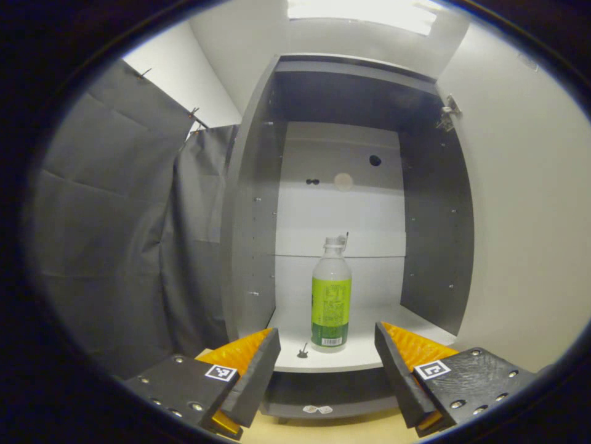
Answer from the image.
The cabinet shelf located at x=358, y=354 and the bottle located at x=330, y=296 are 0.138 meters apart.
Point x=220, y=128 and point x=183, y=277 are 0.993 meters apart.
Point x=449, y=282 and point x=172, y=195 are 1.181 meters apart.
